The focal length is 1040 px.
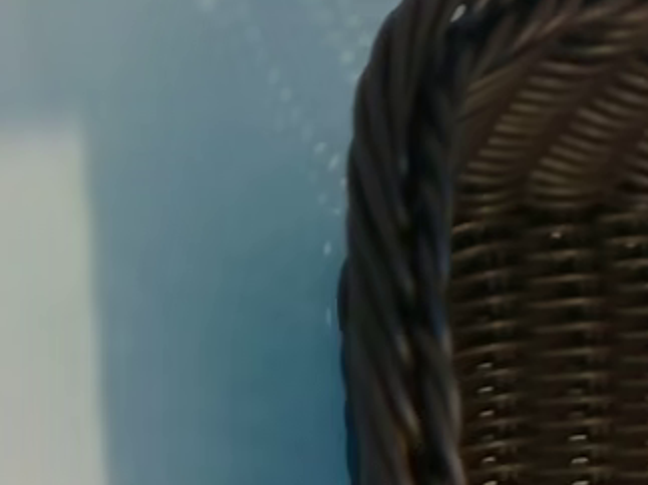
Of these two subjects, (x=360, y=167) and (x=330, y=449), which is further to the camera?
(x=330, y=449)

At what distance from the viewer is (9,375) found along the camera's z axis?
16.3 cm

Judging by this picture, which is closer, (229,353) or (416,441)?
(416,441)

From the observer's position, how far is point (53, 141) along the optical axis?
6.47 inches

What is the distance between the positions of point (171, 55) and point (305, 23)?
2.4 centimetres

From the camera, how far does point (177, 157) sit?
17.1 cm

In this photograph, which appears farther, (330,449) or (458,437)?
(330,449)

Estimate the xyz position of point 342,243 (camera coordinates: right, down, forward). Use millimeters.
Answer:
(3, 0, 182)

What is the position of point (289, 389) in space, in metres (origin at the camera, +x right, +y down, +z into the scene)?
(-0.006, 0.026, 0.180)

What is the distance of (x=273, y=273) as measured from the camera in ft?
0.584

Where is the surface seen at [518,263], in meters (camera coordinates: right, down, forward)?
(0.033, 0.004, 0.177)

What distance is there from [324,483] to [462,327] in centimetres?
3.7

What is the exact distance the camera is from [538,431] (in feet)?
0.585

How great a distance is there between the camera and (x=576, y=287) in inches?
7.07

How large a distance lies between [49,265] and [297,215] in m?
0.043

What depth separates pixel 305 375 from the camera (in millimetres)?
181

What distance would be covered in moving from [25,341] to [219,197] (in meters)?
0.040

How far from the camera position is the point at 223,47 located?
173mm

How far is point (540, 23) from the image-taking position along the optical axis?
0.418 feet

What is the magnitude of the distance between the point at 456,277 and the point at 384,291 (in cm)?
5.3

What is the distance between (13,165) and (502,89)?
0.077 m
